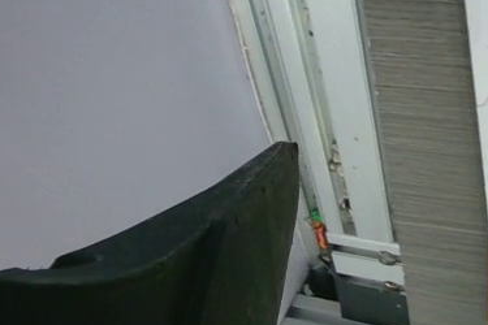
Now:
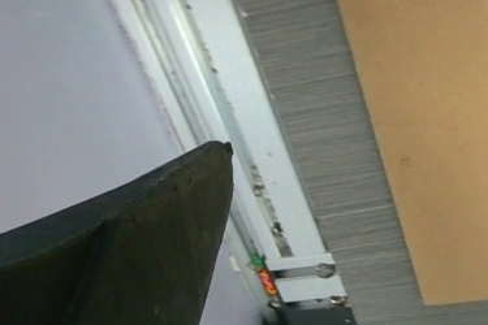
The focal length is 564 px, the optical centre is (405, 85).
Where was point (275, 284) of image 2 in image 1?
[330, 248]
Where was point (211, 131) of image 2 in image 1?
[294, 99]
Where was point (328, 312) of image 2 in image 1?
[380, 294]
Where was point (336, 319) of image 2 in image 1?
[387, 301]
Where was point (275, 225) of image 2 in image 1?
[343, 201]
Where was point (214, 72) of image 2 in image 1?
[310, 35]
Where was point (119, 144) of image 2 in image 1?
[189, 92]
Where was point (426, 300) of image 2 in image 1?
out of view
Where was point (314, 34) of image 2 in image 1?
[446, 37]
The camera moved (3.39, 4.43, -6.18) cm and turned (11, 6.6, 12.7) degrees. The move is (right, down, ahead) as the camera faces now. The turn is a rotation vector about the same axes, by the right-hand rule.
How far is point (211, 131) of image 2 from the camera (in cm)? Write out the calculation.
Match in image 1: (294, 99)
Lens distortion: small
Corrected for the turn = (294, 99) rotated by (-11, -6.6, -12.7) degrees = (239, 244)
Disparity in y = 244 − 131 = 113 px
Pixels from centre = 244 − 85 = 159 px
Depth = (focal length × move down − pixels from centre × move ahead) / disparity = (564 × 4.43 − 159 × (-6.18)) / 113 = (2498.52 − (-982.62)) / 113 = 3481.14 / 113 = 30.8 cm
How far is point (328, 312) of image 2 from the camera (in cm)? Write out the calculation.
Match in image 1: (380, 294)
Lens distortion: small
Corrected for the turn = (380, 294) rotated by (-11, -6.6, -12.7) degrees = (374, 438)
Disparity in y = 438 − 312 = 126 px
Pixels from centre = 438 − 85 = 353 px
Depth = (focal length × move down − pixels from centre × move ahead) / disparity = (564 × 4.43 − 353 × (-6.18)) / 126 = (2498.52 − (-2181.54)) / 126 = 4680.06 / 126 = 37.1 cm
